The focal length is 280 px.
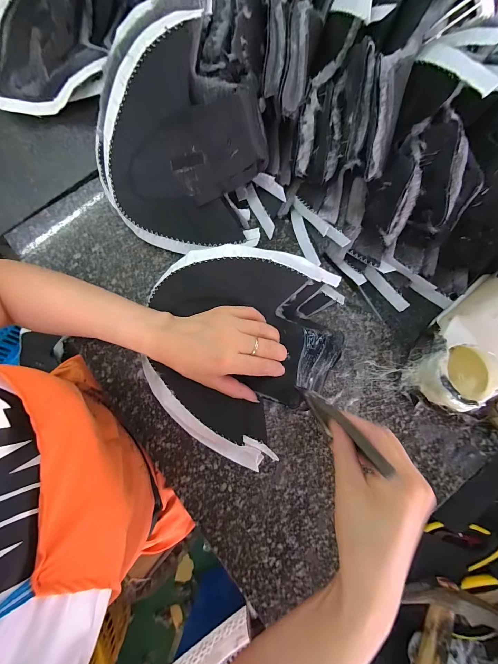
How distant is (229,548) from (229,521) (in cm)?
2.9

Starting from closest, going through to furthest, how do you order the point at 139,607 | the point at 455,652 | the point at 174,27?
the point at 174,27, the point at 455,652, the point at 139,607

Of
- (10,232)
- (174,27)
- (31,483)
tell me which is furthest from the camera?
(10,232)

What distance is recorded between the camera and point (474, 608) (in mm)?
291

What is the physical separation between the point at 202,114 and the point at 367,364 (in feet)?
1.16

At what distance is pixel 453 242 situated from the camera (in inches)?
13.87

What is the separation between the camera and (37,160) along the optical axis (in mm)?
435

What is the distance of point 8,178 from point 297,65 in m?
0.46

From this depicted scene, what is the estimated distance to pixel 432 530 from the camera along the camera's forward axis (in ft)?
1.09

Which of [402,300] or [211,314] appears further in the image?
[402,300]

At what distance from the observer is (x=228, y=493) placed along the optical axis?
1.104 ft

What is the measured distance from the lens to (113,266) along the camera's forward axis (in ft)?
1.29

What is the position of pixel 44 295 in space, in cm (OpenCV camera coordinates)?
(-21.5, -3.8, 28.8)

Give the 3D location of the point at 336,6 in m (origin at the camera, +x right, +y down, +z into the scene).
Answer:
(0.095, -0.353, 0.298)

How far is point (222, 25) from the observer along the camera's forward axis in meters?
0.32

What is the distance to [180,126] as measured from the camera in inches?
12.61

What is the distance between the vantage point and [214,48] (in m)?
0.32

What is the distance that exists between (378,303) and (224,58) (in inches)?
14.19

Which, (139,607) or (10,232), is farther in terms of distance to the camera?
(139,607)

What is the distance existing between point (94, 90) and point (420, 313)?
0.59 meters

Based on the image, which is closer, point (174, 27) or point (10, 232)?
point (174, 27)

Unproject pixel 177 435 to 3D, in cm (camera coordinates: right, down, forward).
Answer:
(-9.1, 13.2, 35.0)

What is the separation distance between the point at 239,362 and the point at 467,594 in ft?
1.17
